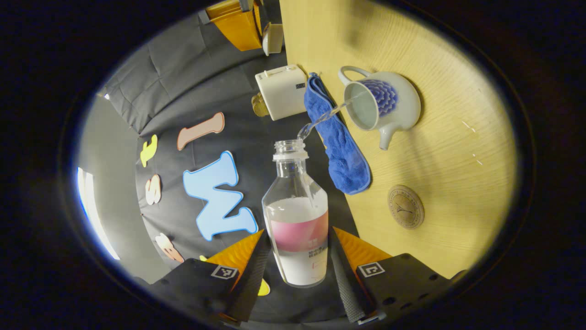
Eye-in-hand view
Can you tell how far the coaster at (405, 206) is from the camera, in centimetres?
19.6cm
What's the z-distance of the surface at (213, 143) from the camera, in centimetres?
60.0cm
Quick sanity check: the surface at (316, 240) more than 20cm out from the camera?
No
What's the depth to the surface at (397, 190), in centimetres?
21.1cm
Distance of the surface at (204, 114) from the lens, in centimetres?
64.4cm
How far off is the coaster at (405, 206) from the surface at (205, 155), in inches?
29.3in
